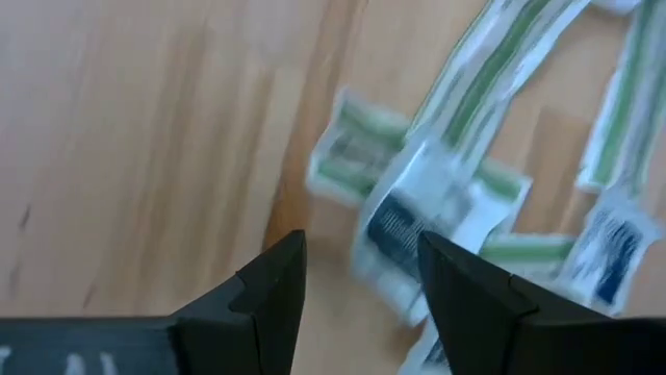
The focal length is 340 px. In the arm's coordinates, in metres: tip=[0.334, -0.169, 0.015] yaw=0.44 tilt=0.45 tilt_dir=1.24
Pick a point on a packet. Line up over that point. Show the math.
Packet: pixel (401, 225)
Spot straight below the gripper: (365, 249)
Error right in the picture ≈ 0.012 m
Error up in the picture ≈ 0.007 m
Picture right, in the arm's axes = (cos(yaw), sin(yaw)) = (cos(0.44), sin(0.44)) = (0.905, 0.426)
Picture up, in the arm's axes = (-sin(yaw), cos(yaw)) = (-0.426, 0.905)
Move = error right × picture right + error up × picture up = 0.012 × (0.905, 0.426) + 0.007 × (-0.426, 0.905) = (0.008, 0.011) m
Goal = tip + move = (0.334, -0.169) + (0.008, 0.011) = (0.342, -0.158) m
Distance to move = √(0.008² + 0.011²) = 0.014 m
Lined up before the move (within 0.02 m)? 0.014 < 0.02, so yes
